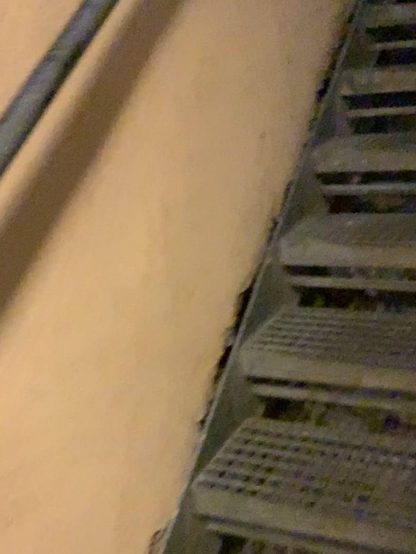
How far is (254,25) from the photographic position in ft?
6.24

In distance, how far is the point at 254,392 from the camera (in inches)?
65.5

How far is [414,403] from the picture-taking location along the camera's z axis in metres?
1.57

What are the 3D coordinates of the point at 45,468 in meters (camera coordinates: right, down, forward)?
(-0.24, 0.29, 1.16)

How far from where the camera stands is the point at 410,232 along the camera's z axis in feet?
6.11

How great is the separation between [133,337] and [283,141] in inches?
35.3

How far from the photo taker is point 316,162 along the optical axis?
6.88 ft

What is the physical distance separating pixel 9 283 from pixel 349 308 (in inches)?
39.2

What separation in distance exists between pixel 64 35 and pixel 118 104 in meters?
0.23

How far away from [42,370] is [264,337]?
27.0 inches

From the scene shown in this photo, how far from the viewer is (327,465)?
1.55 meters

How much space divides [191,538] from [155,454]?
6.8 inches

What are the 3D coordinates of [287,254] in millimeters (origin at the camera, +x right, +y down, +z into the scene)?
(186, -53, 1836)

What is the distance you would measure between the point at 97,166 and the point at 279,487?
701 mm

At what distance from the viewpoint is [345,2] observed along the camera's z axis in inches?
103

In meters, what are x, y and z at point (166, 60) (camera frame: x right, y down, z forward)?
(-0.08, -0.41, 1.50)

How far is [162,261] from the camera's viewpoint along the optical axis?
1.50 meters

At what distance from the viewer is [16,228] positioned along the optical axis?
43.4 inches
